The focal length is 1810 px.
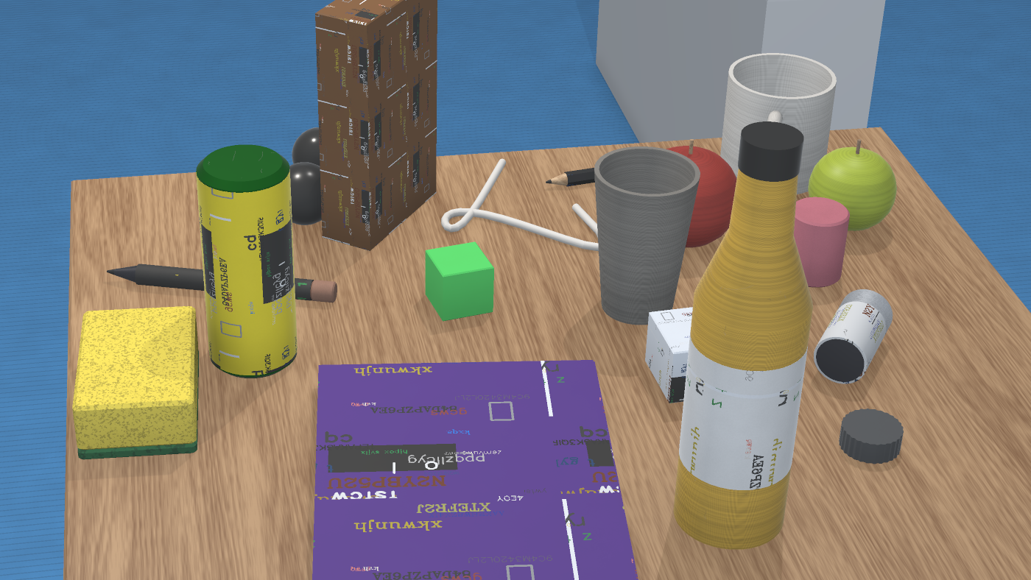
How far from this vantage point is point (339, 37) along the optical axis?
3.742 feet

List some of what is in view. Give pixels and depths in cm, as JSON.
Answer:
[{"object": "battery", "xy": [853, 336], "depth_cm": 108.3}, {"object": "can", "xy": [247, 260], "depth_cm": 103.6}]

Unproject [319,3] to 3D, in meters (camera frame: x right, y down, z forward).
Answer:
(-0.366, -0.535, 3.377)

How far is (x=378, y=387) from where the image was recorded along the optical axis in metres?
1.057

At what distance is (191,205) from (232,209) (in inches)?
9.87

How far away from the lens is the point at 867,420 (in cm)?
104.2

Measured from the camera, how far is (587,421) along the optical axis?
1035 millimetres

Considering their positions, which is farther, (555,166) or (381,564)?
(555,166)

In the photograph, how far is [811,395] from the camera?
1.086m

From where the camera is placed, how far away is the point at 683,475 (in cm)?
96.1

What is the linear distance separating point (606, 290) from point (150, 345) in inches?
11.32

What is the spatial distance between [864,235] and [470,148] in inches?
66.44

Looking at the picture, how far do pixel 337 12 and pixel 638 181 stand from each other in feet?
0.714

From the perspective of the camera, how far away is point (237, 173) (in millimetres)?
1021

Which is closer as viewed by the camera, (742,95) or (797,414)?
(797,414)

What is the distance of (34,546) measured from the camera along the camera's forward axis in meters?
2.043

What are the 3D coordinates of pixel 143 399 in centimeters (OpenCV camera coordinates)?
(-20.6, 6.0, 100.1)

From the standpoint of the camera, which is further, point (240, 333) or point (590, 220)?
point (590, 220)
